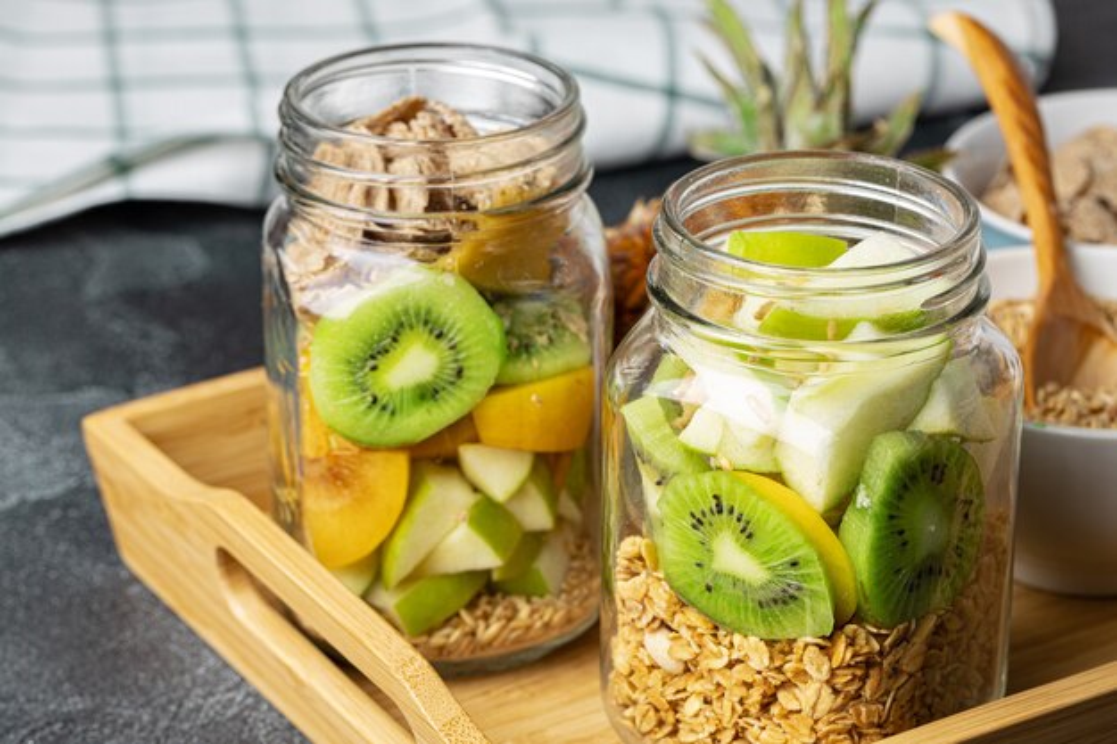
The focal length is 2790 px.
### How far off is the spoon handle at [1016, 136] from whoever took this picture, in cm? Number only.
75.3

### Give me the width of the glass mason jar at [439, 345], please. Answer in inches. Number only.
3.1

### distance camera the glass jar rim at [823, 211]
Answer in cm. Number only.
62.3

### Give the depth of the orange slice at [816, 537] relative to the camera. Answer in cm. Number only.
57.1

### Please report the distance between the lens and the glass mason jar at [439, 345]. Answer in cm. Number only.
62.8

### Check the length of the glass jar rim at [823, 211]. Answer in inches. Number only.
2.8

